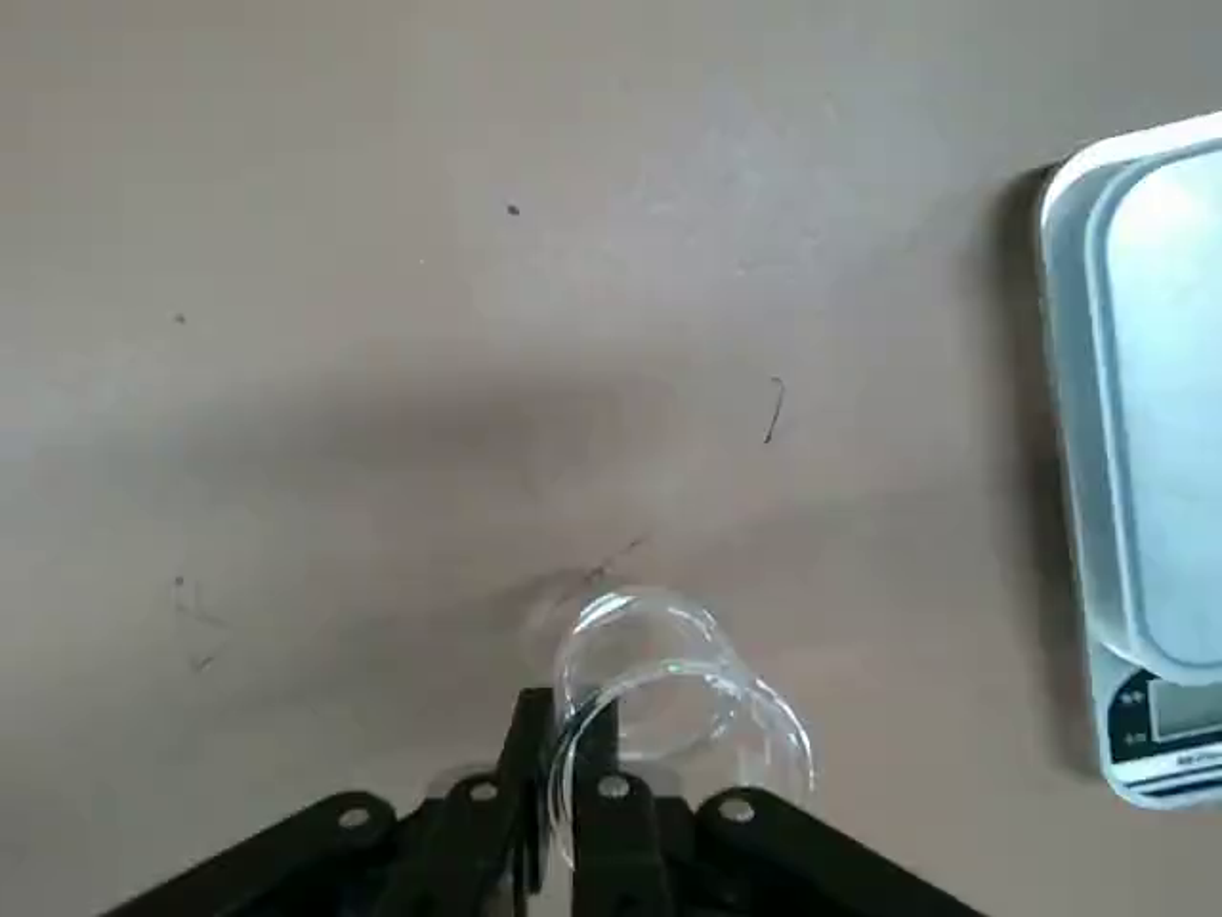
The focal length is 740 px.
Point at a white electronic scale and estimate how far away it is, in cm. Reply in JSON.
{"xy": [1140, 461], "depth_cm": 19.5}
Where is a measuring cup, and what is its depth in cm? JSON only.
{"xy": [659, 715], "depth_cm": 22.4}
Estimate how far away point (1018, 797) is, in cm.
25.0
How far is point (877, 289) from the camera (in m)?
0.22
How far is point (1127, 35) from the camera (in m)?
0.21
